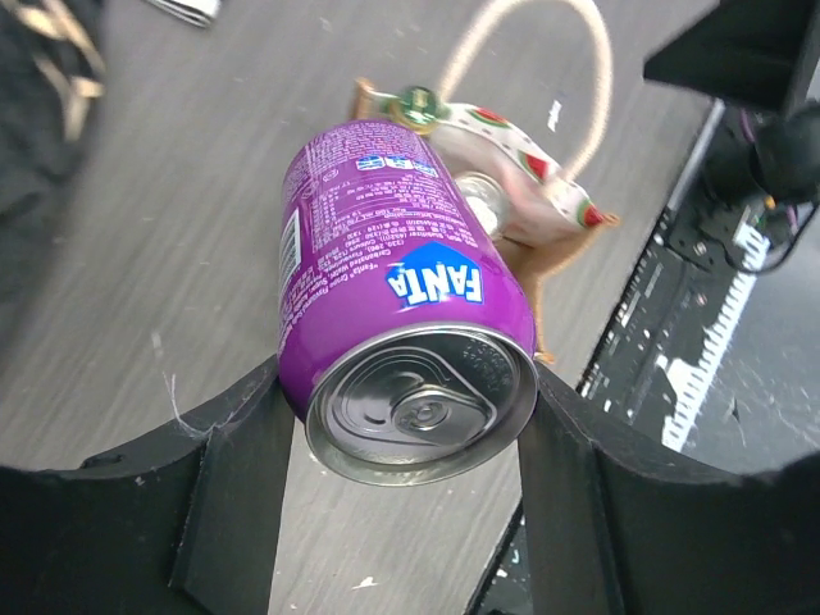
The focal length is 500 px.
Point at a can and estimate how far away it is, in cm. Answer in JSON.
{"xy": [408, 378], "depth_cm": 11.0}
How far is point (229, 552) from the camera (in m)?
0.091
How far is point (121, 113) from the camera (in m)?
0.449
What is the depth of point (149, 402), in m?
0.443
